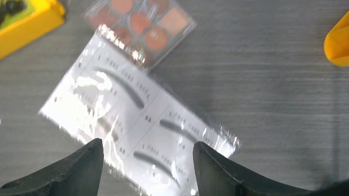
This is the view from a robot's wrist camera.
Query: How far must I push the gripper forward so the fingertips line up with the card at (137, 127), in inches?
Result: 1.4
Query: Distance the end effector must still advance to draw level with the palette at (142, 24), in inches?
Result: 3.9
